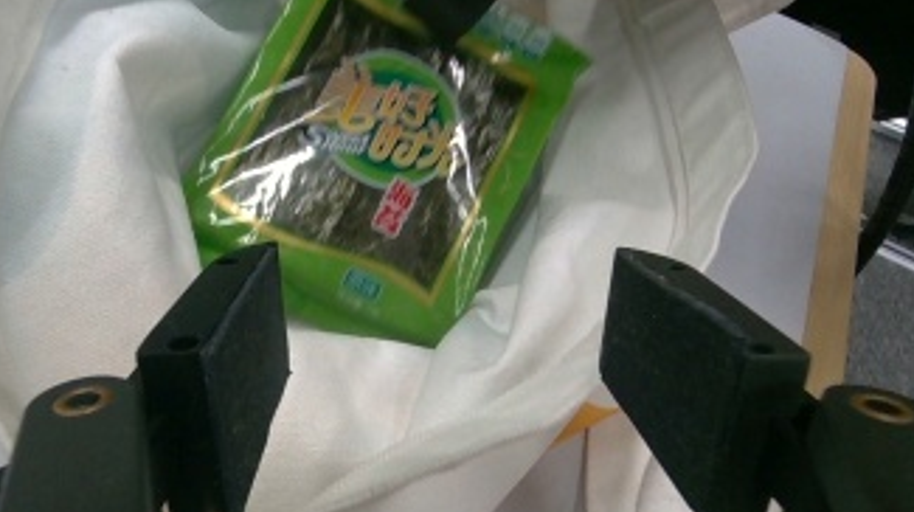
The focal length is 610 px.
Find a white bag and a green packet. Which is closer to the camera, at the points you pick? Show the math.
White bag: at (43, 80), depth ~ 14.5 cm
Green packet: at (367, 167), depth ~ 21.7 cm
Depths: 14.5 < 21.7
Closer: white bag
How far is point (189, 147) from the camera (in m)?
0.206
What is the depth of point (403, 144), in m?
0.221
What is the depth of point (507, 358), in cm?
16.7
